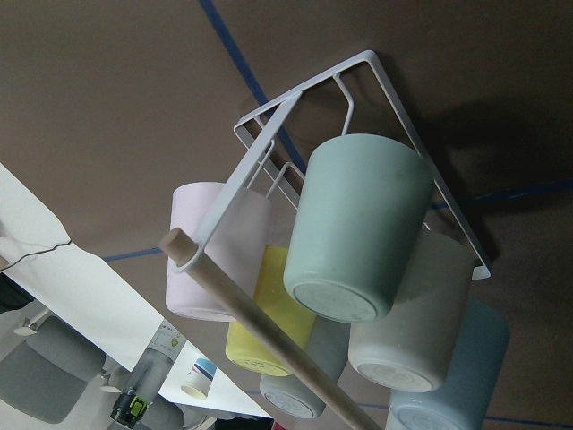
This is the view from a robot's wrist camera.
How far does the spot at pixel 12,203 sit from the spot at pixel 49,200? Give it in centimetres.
36.0 centimetres
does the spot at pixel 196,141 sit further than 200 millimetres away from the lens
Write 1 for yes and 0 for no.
1
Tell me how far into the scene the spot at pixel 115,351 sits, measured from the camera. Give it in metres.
1.290 metres
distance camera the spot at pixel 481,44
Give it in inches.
10.1 inches
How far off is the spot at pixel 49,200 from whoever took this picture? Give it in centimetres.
56.2 centimetres
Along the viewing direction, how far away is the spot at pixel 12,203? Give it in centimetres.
83.6 centimetres
